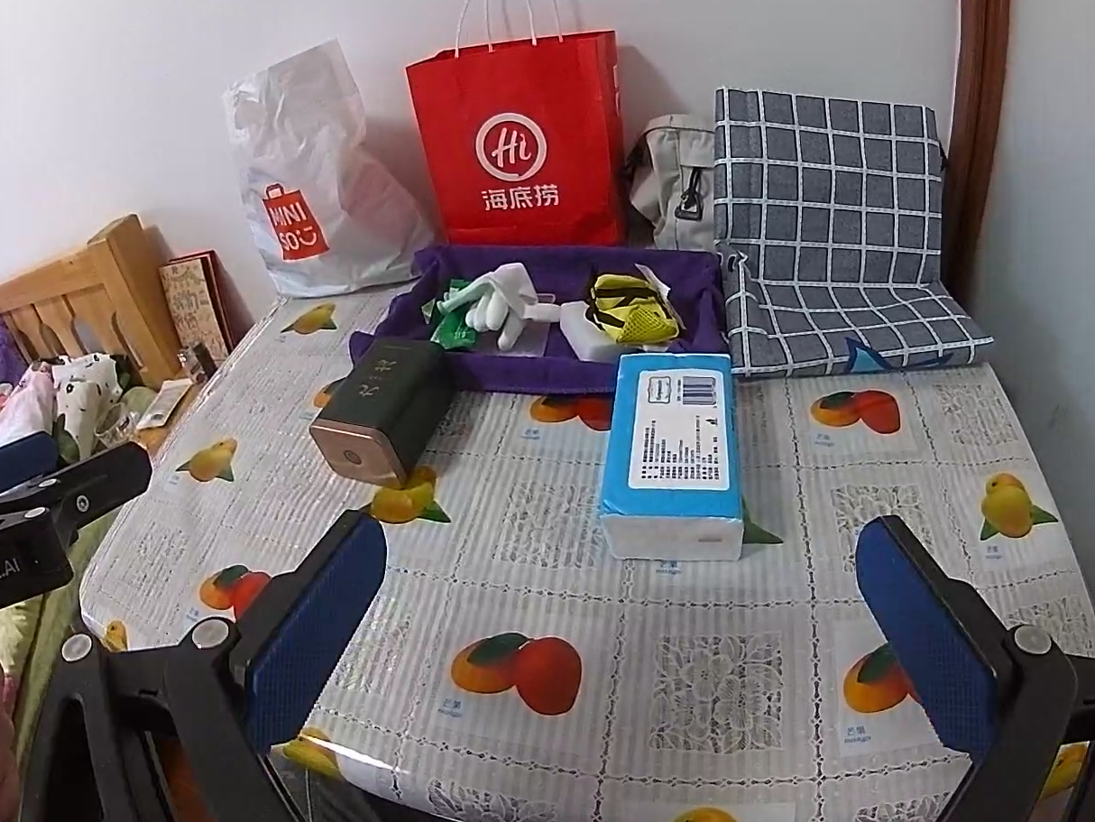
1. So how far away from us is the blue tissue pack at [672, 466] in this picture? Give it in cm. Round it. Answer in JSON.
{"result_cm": 36}
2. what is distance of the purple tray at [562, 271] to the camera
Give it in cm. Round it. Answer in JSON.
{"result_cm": 65}
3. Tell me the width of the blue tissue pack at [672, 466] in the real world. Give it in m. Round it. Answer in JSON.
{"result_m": 0.09}
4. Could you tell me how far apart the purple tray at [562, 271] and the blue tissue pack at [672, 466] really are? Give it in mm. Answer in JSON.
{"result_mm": 356}
